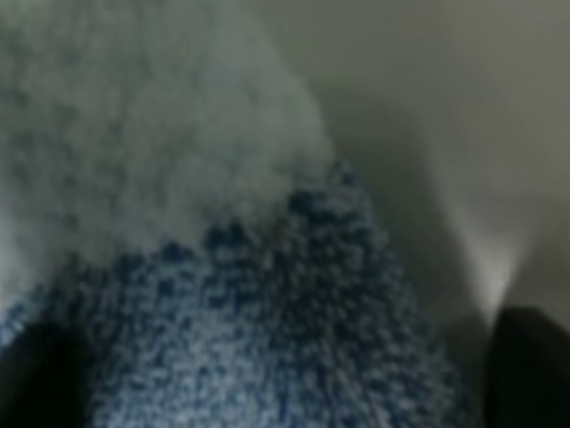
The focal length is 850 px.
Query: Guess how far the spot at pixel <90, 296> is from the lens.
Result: 4 inches
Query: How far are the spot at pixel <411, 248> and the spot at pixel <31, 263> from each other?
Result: 2 inches
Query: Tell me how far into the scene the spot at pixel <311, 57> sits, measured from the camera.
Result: 4 inches
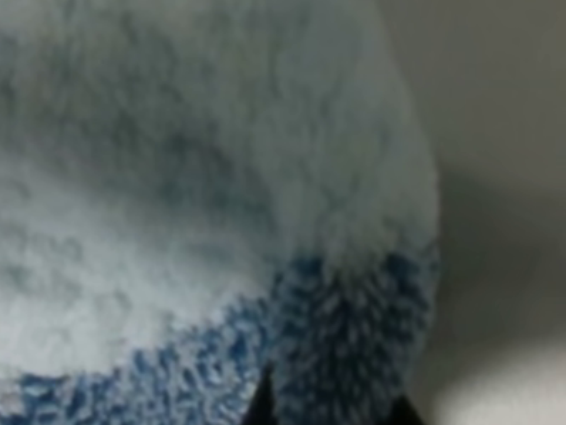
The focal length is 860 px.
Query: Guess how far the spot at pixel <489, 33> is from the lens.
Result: 4 inches
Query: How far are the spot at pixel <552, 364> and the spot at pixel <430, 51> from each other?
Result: 2 inches
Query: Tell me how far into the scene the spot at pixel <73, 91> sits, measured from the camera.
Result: 4 inches
